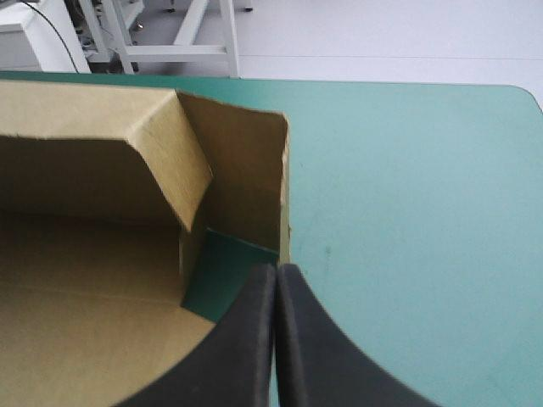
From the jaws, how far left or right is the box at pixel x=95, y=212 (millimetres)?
left 198
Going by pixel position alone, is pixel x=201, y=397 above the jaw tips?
no
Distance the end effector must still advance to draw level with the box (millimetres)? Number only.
325
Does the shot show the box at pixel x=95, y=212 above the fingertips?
yes
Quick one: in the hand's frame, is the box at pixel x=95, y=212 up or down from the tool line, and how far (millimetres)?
down 123
